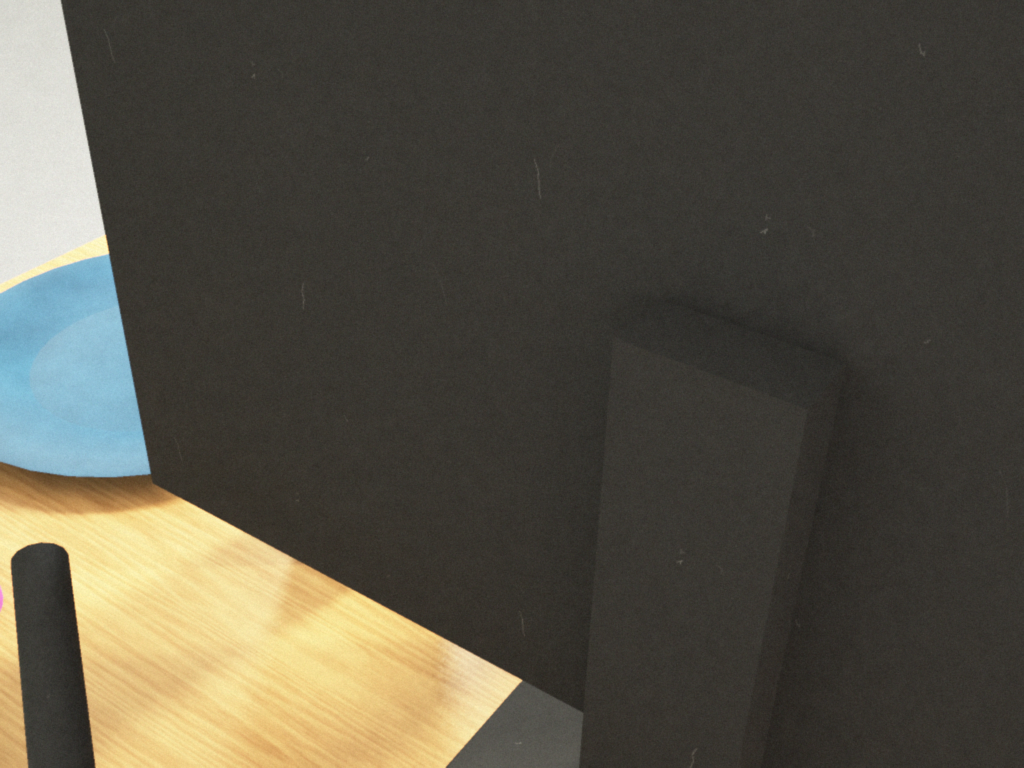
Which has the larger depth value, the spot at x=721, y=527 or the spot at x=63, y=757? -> the spot at x=63, y=757
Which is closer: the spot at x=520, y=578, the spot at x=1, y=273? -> the spot at x=520, y=578
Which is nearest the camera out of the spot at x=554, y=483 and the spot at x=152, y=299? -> the spot at x=554, y=483
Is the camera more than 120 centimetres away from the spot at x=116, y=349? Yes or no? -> no
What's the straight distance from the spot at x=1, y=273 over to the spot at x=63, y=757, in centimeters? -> 209.1 centimetres
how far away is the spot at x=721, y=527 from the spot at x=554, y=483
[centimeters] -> 8.2 centimetres
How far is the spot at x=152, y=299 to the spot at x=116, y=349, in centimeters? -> 34.4 centimetres
